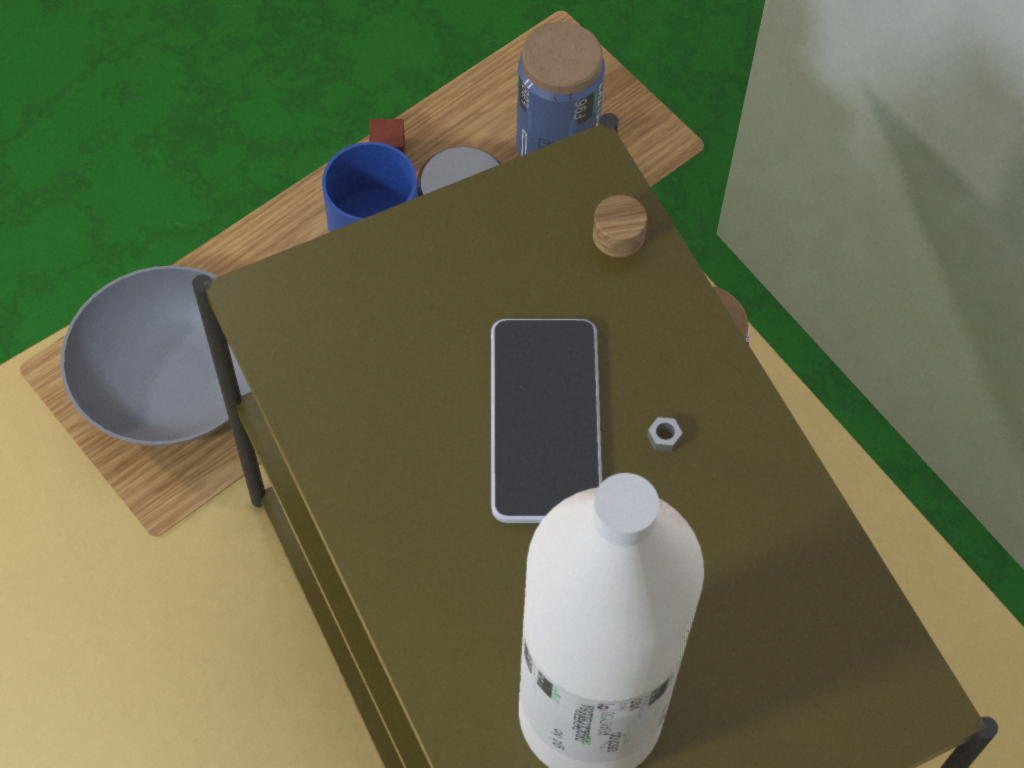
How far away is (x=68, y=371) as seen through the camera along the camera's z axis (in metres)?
1.588

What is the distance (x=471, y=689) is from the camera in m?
1.128

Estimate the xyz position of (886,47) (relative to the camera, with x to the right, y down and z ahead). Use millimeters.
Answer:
(386, -347, 1901)

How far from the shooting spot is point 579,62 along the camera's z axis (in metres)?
1.620

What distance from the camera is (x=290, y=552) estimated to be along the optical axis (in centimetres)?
154.2

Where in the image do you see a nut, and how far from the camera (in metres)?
(668,426), 1.206 metres

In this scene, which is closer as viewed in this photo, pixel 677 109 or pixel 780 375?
pixel 780 375

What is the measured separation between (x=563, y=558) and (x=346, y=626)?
18.66 inches

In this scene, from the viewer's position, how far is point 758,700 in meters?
1.127

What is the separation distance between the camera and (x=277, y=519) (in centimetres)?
155.6

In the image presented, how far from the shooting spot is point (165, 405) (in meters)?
1.615

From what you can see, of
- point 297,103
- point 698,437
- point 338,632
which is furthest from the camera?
point 297,103

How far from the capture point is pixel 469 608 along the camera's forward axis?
1.152m

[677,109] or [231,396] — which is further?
[677,109]

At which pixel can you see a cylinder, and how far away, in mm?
(619, 226), 1255 mm

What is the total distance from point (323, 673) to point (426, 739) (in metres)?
0.411

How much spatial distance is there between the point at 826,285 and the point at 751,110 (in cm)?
24.4

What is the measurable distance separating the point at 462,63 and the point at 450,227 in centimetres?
136.9

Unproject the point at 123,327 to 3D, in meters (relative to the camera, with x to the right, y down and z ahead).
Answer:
(-0.345, -0.050, 1.639)
